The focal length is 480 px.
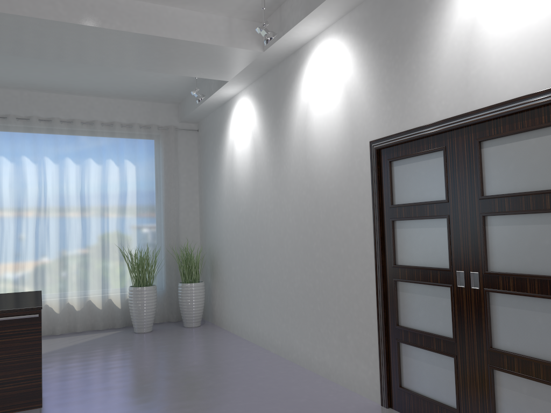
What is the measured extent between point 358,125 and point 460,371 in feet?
6.58

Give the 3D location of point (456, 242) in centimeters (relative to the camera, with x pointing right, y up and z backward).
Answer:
(115, -23, -304)

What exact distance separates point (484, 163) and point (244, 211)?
12.0 feet

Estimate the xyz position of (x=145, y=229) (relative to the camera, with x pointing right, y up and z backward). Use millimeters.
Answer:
(-2029, -356, -7418)

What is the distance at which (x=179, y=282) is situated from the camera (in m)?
7.16

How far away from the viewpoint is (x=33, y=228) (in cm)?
668

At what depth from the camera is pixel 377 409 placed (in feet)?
11.8

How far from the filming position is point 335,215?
4247 mm

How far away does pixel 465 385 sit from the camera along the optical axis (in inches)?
118

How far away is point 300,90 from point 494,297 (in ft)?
9.24

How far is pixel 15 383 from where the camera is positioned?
3.55 metres

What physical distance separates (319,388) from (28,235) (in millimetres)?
4765

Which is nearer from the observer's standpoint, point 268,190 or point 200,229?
point 268,190

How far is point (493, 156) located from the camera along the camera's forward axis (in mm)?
2812

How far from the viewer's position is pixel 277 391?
161 inches

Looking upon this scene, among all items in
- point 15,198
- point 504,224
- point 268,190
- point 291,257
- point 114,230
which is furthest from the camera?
point 114,230

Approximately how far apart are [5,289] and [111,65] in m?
3.59

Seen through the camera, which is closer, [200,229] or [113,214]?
[113,214]

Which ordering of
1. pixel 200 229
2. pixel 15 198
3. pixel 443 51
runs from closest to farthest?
pixel 443 51 → pixel 15 198 → pixel 200 229

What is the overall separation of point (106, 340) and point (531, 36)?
586 centimetres

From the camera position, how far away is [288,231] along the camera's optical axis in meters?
5.06

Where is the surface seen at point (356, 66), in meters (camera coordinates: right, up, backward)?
(0.67, 1.16, -3.95)

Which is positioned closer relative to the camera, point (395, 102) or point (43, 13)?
point (395, 102)
